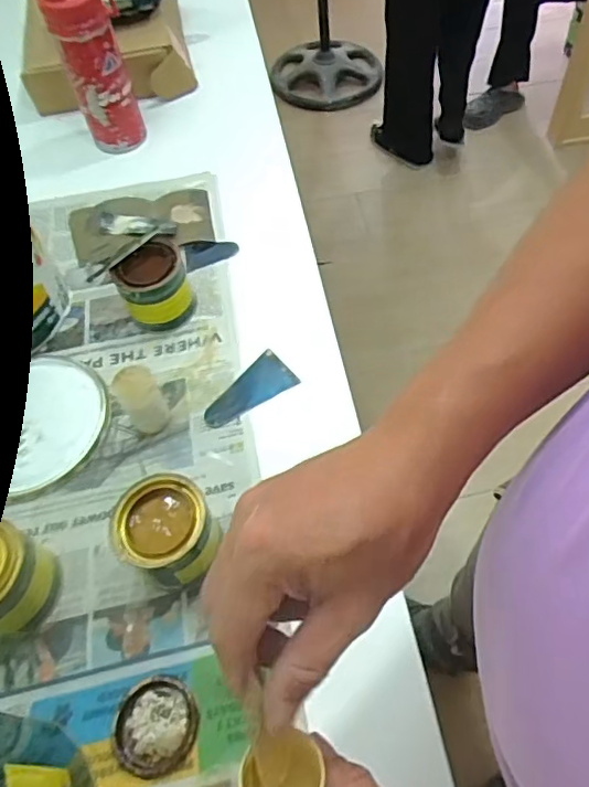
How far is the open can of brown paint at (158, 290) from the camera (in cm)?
64.4
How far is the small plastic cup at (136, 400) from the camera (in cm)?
58.1
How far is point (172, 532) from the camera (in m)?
0.466
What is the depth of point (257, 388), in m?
0.619
